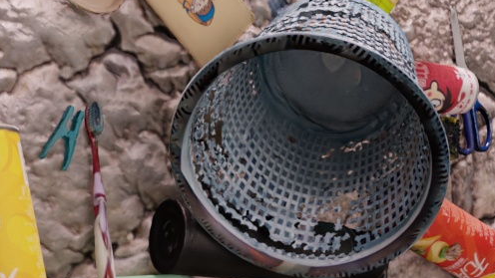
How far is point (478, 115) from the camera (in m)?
1.05
